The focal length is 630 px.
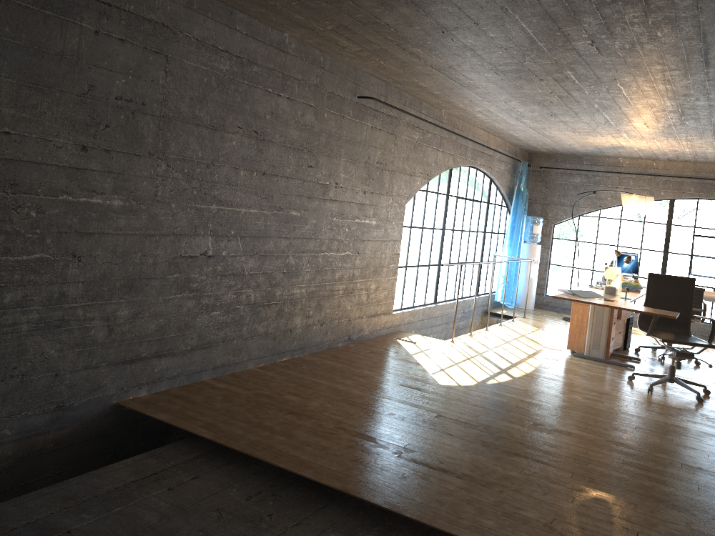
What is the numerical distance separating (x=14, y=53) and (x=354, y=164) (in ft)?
10.5

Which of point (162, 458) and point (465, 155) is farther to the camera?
point (465, 155)

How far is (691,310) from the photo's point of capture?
5.89 meters

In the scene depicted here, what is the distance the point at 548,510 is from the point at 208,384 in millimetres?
2311

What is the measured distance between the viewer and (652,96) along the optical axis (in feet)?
17.0

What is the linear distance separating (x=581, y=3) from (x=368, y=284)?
3.54 m

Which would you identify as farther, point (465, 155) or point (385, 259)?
point (465, 155)

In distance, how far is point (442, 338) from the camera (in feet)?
26.7

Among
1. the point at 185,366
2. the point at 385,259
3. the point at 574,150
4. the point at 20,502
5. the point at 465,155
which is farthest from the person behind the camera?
the point at 574,150

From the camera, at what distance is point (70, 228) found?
333 centimetres

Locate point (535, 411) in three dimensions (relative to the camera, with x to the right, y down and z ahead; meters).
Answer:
(1.27, 1.02, 4.62)

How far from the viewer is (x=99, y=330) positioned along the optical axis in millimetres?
3599

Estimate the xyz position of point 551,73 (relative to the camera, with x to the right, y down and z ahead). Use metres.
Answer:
(1.52, -1.52, 4.80)

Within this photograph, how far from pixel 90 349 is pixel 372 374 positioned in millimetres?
2226

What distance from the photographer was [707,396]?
570cm

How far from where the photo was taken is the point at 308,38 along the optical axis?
462cm

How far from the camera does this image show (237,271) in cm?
452

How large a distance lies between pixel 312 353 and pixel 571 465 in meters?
2.48

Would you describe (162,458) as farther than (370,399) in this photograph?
No

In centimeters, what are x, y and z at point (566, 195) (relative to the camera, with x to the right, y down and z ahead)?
(335, -116, 1002)

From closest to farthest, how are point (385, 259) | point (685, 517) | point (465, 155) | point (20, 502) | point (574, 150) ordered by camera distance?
point (20, 502) → point (685, 517) → point (385, 259) → point (465, 155) → point (574, 150)

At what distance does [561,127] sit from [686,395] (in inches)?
130

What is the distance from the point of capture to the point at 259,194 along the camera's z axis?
4598mm
